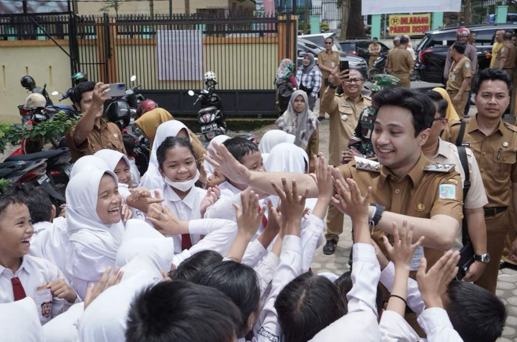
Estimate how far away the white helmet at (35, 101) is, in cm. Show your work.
Edge pixels: (24, 101), (46, 101)
True size ≈ 25.7 cm
Size in pixels = 46 - 24 = 22 px
Focal length ≈ 520 px
Depth = focal length * true size / size in pixels = 520 * 25.7 / 22 = 607.5 cm
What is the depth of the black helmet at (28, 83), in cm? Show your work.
Edge pixels: (29, 75), (29, 90)
True size ≈ 25.7 cm
Size in pixels = 90 - 75 = 15 px
Depth = focal length * true size / size in pixels = 520 * 25.7 / 15 = 890.9 cm
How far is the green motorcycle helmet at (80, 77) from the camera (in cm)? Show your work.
Edge pixels: (72, 80), (86, 74)
True size ≈ 25.1 cm
Size in pixels = sqrt((86 - 72)^2 + (80 - 74)^2) = 15 px
Depth = focal length * true size / size in pixels = 520 * 25.1 / 15 = 870.1 cm
